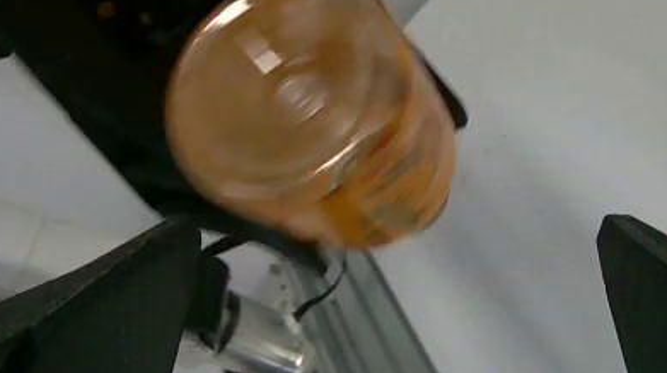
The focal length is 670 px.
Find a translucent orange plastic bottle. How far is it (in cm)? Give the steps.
Location: (307, 121)
Endpoints: (197, 188), (416, 59)
Span in pixels = √((416 - 197)² + (188 - 59)²) = 254 px
Real span ≈ 6.8 cm
Distance = focal length × real span / span in pixels = 670 × 6.8 / 254 = 17.9 cm
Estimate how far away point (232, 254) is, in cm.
79.5
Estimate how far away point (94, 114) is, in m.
0.20
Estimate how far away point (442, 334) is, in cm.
53.9
